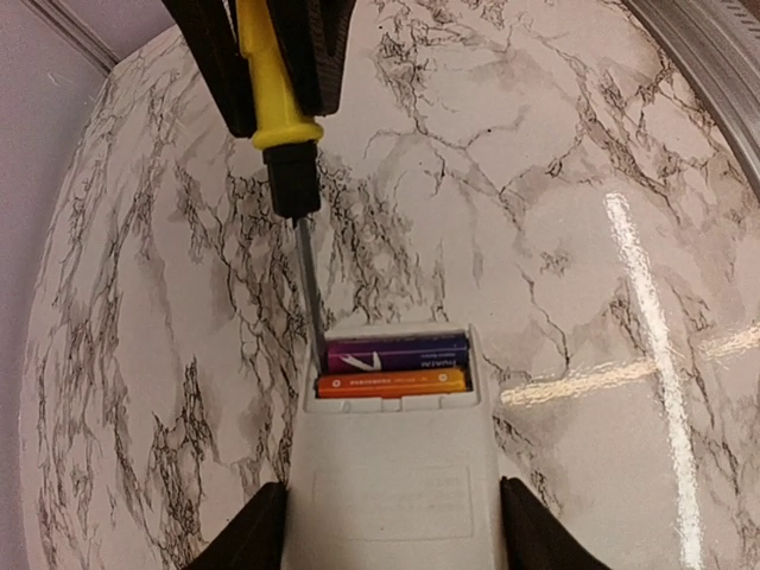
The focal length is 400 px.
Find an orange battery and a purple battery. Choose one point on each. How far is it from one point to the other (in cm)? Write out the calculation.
Orange battery: pixel (444, 380), depth ≈ 11.1 cm
Purple battery: pixel (420, 353), depth ≈ 11.8 cm
Difference in the image plane ≈ 0.9 cm
Depth difference = 11.8 - 11.1 = 0.7 cm
Straight-line distance = √(difference in the image plane² + depth difference²) = √(0.9² + 0.7²) = 1.1 cm
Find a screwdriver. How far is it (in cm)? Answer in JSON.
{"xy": [286, 135], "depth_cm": 8.9}
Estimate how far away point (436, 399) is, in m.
0.106
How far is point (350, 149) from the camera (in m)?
0.267
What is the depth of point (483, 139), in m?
0.237
